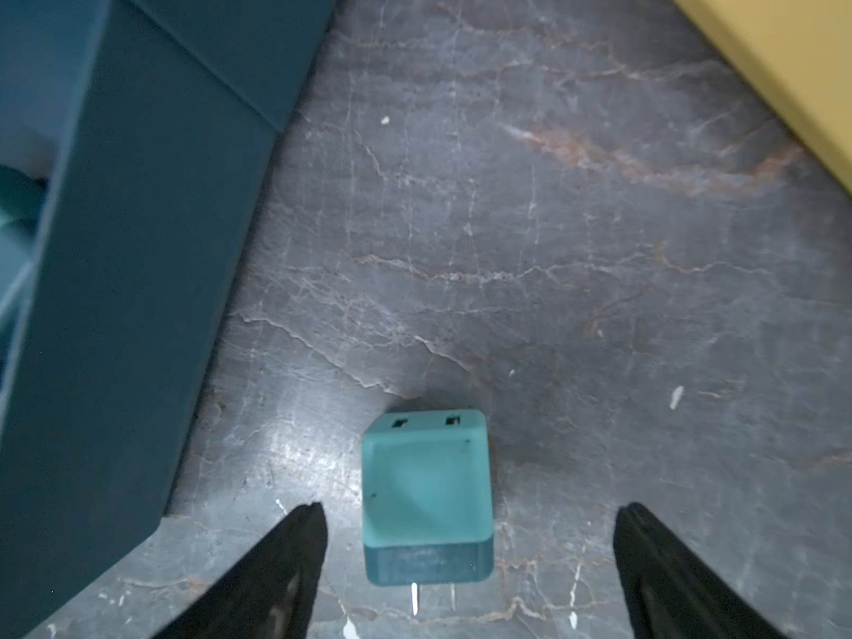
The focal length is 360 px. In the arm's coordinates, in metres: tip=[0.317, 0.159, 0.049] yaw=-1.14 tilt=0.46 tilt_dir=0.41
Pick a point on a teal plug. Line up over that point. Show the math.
Teal plug: at (428, 520)
Where the gripper would land: (471, 494)
Gap right in the picture ≈ -0.012 m
Gap up in the picture ≈ -0.008 m
Picture right, in the arm's axes = (cos(yaw), sin(yaw)) = (cos(-1.14), sin(-1.14)) = (0.418, -0.909)
Picture up, in the arm's axes = (-sin(yaw), cos(yaw)) = (0.909, 0.418)
Move = gap right × picture right + gap up × picture up = -0.012 × (0.418, -0.909) + (-0.008) × (0.909, 0.418) = (-0.012, 0.008) m
Goal = tip + move = (0.317, 0.159) + (-0.012, 0.008) = (0.305, 0.167) m
Length of the move = √((-0.012)² + 0.008²) = 0.014 m
Lined up before moving (within 0.02 m)? 0.014 < 0.02, so yes
